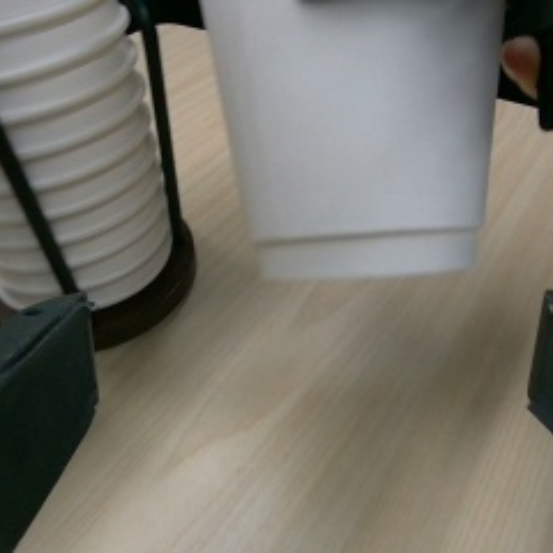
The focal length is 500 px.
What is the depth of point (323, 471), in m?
0.18
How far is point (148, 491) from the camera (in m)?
0.18
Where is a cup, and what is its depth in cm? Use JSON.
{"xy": [358, 79], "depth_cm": 10.5}
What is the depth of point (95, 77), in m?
0.17
